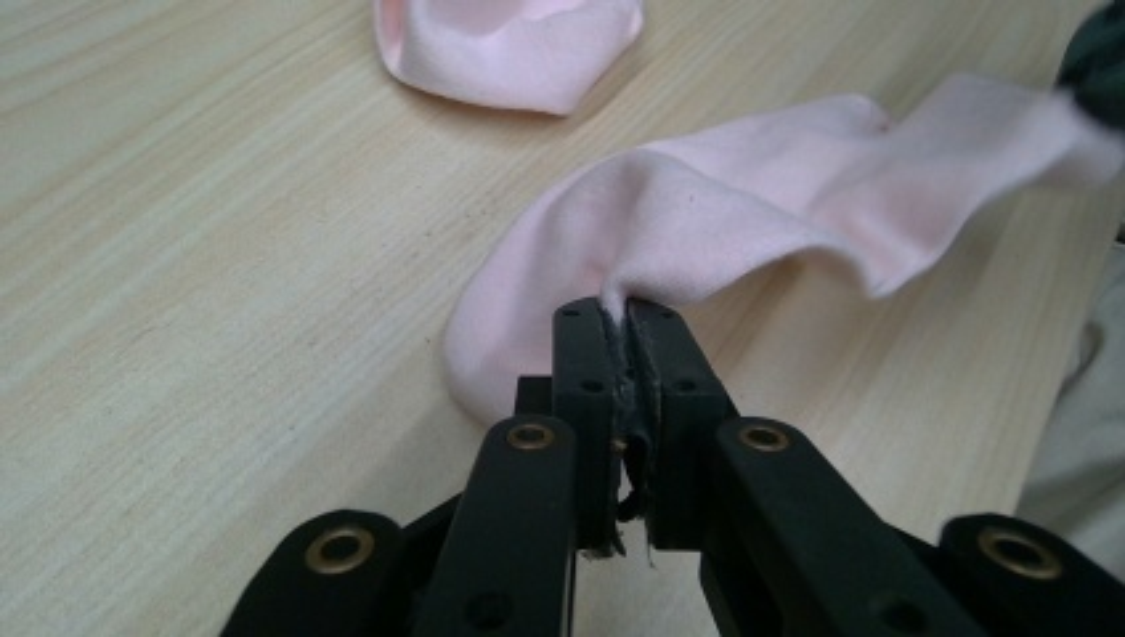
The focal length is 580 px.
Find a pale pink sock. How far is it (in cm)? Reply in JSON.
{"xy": [813, 179], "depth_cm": 15.3}
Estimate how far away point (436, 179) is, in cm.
15.2
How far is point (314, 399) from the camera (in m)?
0.123
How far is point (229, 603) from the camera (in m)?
0.105
